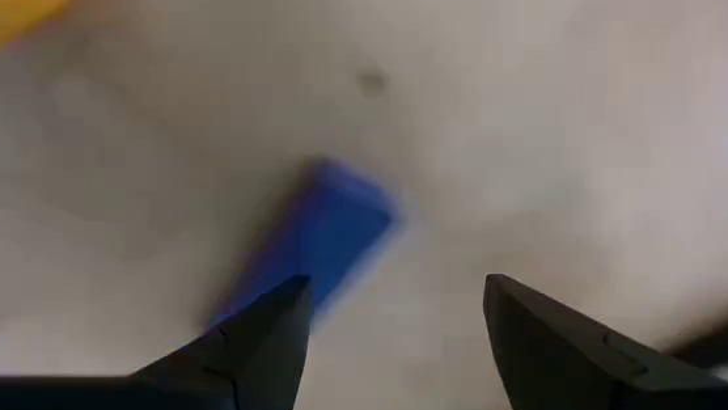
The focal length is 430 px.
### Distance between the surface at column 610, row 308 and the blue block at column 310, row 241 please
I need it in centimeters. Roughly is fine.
Around 13 centimeters

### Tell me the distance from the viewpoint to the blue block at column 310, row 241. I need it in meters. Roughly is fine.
Around 0.12 meters

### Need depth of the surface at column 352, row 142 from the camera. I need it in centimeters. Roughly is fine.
Around 11 centimeters

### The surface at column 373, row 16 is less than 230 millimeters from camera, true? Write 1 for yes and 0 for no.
1

